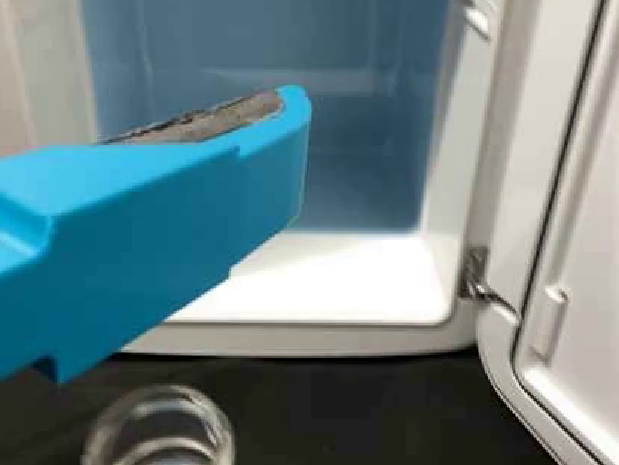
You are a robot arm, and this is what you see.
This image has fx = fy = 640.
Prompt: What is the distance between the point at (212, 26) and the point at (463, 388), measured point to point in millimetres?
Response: 314 millimeters

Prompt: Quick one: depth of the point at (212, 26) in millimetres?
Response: 486 millimeters

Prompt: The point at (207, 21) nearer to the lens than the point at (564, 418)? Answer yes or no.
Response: no

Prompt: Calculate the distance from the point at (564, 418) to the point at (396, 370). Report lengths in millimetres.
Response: 103 millimeters

